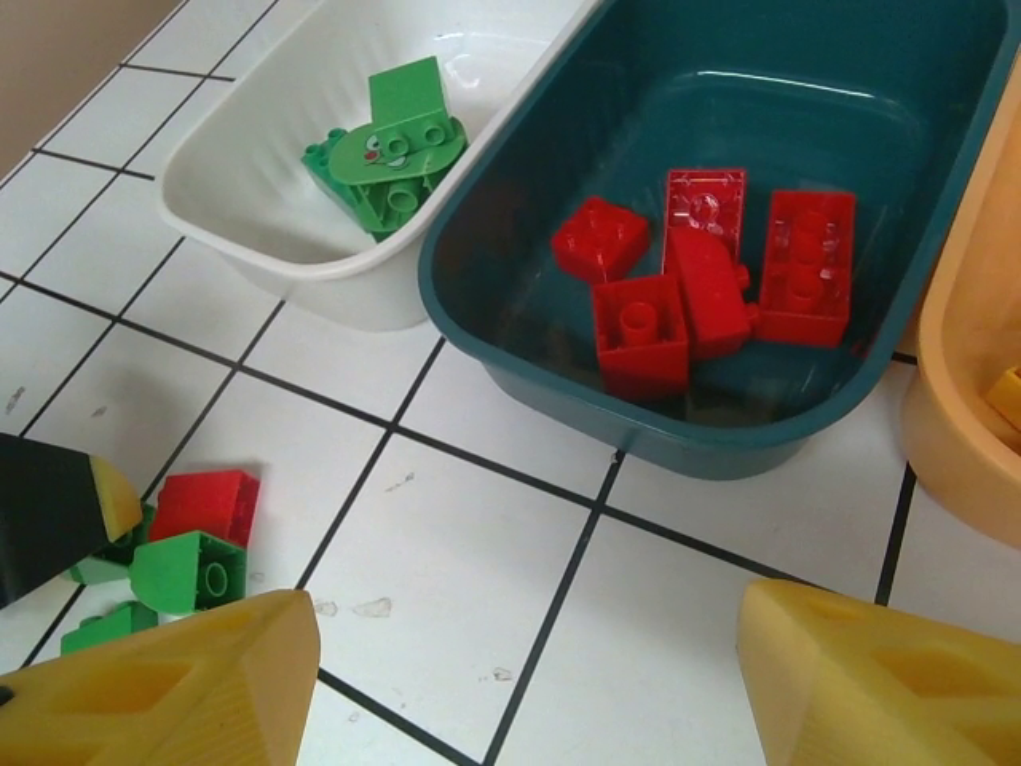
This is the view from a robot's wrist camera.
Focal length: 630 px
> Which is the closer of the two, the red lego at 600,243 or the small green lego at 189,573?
the small green lego
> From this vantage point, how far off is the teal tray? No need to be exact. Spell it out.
thirty centimetres
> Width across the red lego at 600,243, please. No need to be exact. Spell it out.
three centimetres
